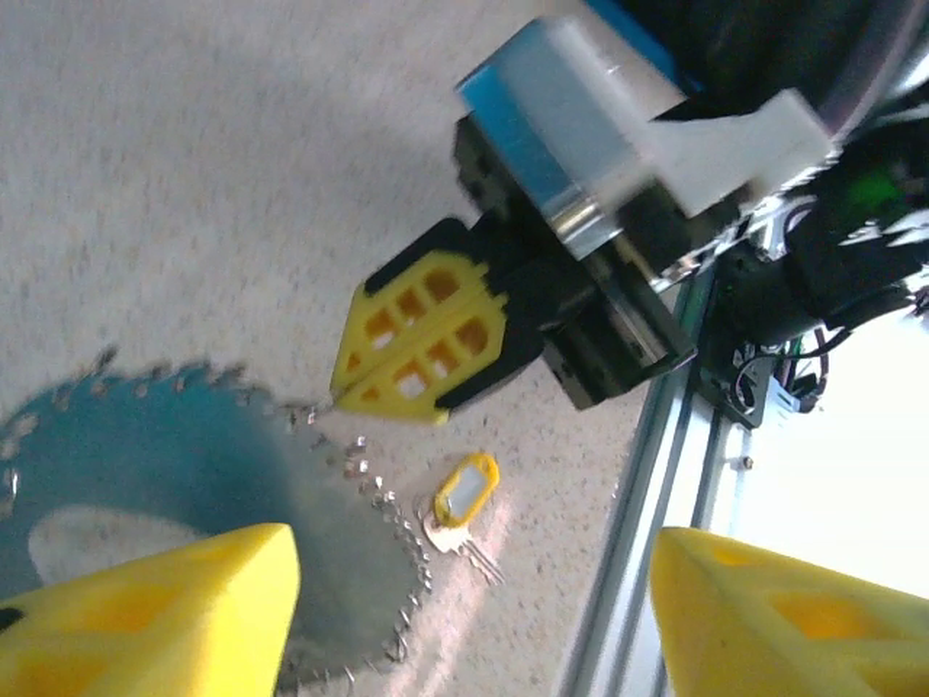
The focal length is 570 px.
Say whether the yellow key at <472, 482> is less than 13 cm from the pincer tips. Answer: No.
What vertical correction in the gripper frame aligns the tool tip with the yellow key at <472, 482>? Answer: 13.2 cm down.
